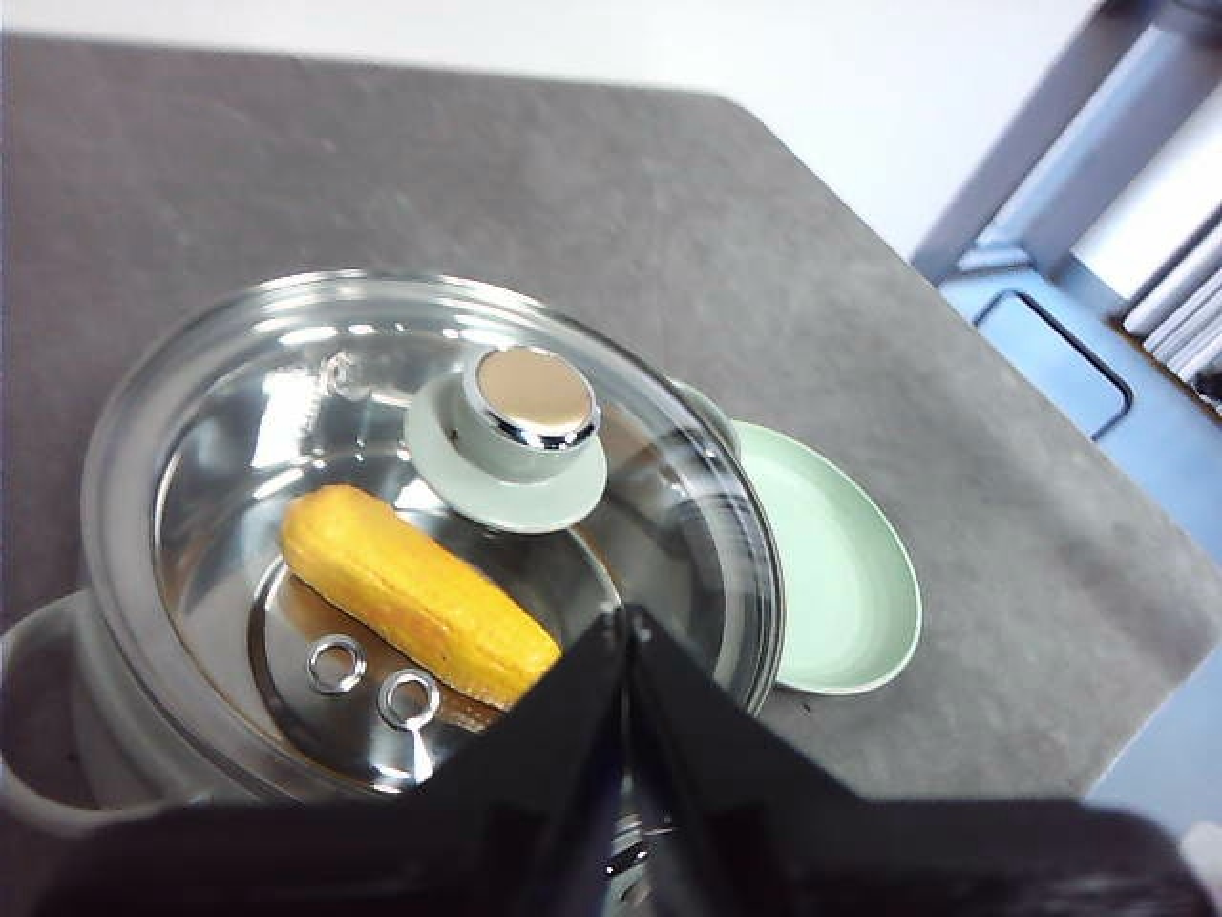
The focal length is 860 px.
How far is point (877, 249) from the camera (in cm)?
95.4
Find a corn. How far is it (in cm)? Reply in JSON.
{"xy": [421, 598], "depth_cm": 33.3}
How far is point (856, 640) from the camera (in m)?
0.525
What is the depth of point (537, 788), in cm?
8.0
